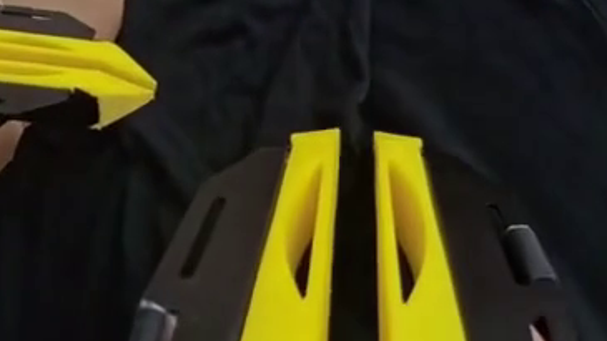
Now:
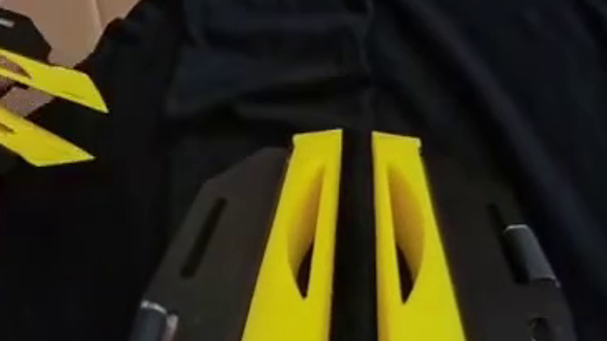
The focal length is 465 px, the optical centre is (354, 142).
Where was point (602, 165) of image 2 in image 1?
out of view
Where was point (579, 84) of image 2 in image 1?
out of view
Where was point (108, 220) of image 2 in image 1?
out of view
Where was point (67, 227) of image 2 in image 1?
out of view
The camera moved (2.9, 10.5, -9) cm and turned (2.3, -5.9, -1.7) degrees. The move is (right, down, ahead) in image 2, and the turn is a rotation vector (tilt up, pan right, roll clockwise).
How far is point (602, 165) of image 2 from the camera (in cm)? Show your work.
Match in image 1: out of view, so can't triangulate
Depth ≈ 21.4 cm
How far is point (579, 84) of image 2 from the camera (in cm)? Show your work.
Match in image 1: out of view, so can't triangulate
Depth ≈ 23.2 cm
